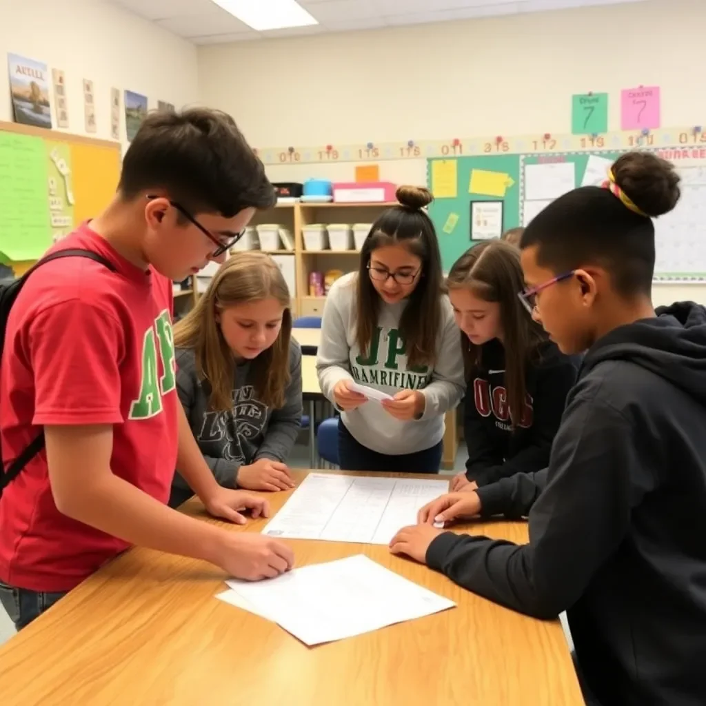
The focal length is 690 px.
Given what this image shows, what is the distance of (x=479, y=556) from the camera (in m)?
1.10

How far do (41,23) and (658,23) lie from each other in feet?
12.2

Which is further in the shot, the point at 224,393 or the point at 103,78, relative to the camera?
the point at 103,78

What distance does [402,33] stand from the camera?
15.9 ft

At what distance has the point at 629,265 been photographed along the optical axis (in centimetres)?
103

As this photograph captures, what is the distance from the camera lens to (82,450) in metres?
0.95

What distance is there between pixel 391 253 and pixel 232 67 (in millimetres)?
4115

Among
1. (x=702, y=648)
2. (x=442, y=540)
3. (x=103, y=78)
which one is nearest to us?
(x=702, y=648)

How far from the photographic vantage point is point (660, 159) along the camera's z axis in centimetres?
104

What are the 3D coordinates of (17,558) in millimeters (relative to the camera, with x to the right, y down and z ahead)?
(-513, 314, 1055)

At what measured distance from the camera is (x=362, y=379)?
194 cm

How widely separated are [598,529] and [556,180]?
13.9 feet

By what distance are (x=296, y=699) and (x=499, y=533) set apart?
585 millimetres

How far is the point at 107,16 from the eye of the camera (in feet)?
13.7

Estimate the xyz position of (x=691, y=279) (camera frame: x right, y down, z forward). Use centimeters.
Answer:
(226, -49, 462)

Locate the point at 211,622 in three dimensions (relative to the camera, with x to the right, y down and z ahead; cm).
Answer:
(-20, 38, 98)

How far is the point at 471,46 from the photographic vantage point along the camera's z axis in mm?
4750

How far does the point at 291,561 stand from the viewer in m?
1.13

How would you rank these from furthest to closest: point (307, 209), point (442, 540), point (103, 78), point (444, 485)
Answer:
point (307, 209) > point (103, 78) > point (444, 485) > point (442, 540)

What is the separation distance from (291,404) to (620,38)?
13.1 feet

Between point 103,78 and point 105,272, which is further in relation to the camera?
point 103,78

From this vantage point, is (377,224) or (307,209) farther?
(307,209)

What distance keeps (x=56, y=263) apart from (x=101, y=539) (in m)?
0.45
